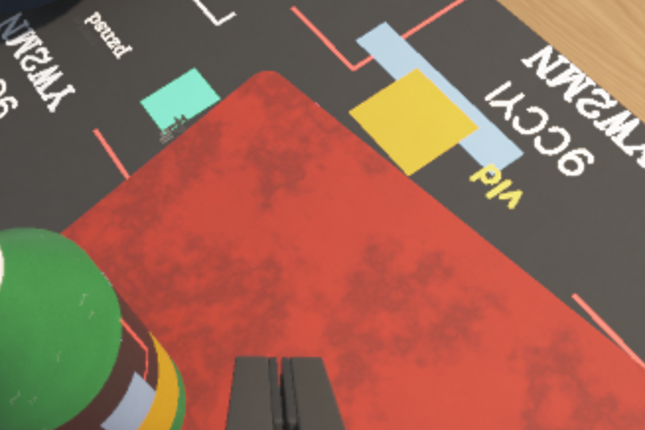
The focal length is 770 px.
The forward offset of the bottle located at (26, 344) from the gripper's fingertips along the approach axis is 0.039 meters.
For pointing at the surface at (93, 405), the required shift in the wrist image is down.
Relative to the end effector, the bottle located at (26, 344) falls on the left.
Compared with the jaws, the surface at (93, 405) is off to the left.
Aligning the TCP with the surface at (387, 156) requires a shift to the right.
